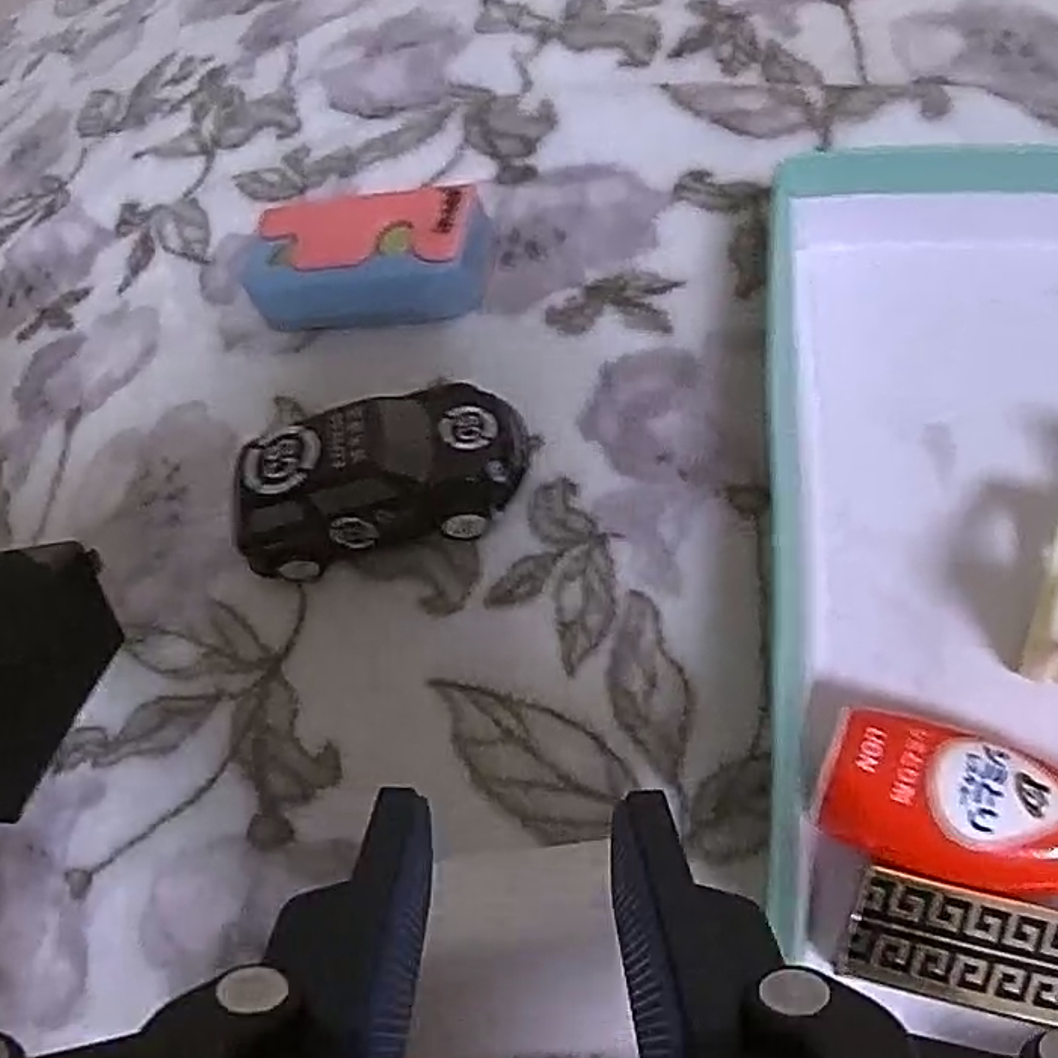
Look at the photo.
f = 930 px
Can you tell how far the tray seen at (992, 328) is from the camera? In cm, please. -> Around 19.3 centimetres.
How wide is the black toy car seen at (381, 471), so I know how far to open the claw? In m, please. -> Maybe 0.034 metres.
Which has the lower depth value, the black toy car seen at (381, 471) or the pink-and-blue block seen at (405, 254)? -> The black toy car, by the look of it.
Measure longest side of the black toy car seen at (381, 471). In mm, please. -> I'd put the black toy car seen at (381, 471) at 70 millimetres.
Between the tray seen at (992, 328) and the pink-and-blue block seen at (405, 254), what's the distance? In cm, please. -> approx 15.0 centimetres
